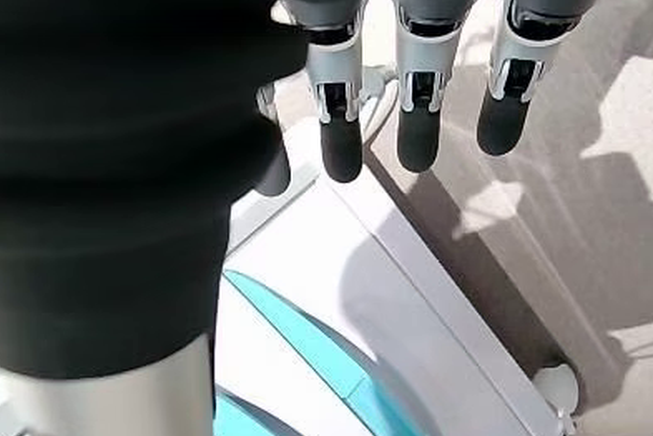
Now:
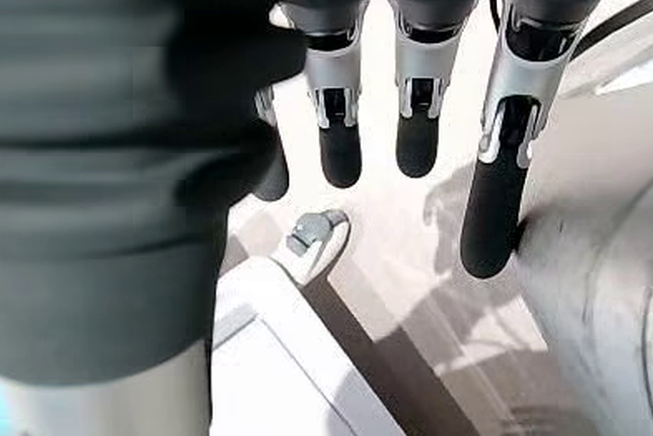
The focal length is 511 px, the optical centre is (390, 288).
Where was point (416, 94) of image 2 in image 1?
on the gripper
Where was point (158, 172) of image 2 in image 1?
on the gripper
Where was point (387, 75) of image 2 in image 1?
out of view
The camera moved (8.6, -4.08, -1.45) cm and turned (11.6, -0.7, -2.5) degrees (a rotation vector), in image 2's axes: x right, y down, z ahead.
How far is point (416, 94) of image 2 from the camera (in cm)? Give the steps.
In image 1: it moves with the camera, so can't triangulate
Depth ≈ 16.3 cm
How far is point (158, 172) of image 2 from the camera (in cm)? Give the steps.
In image 1: it moves with the camera, so can't triangulate
Depth ≈ 4.7 cm
